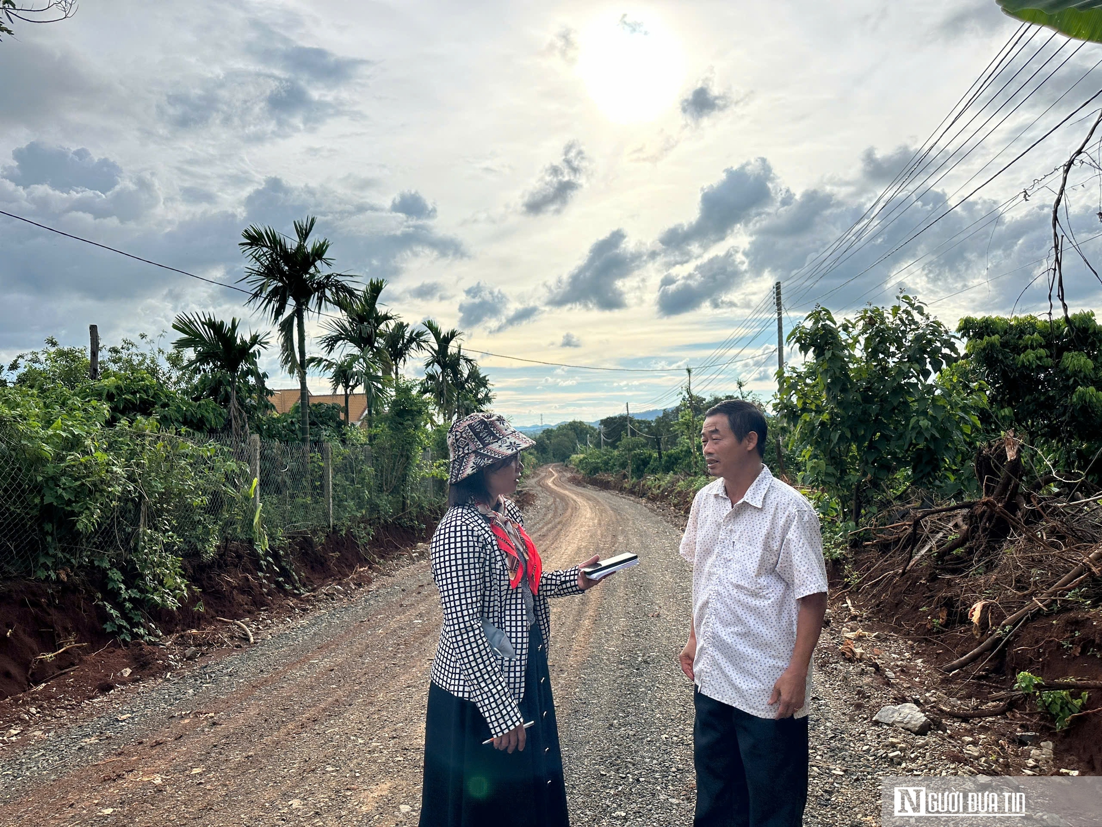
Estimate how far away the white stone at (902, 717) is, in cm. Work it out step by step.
Edges: (878, 711), (930, 728)
True size ≈ 34.3 cm
Size in the image = sqrt((930 - 878)^2 + (728 - 711)^2) = 55 px
Focal length ≈ 690 px
Depth = focal length * true size / size in the image = 690 * 34.3 / 55 = 430.3 cm
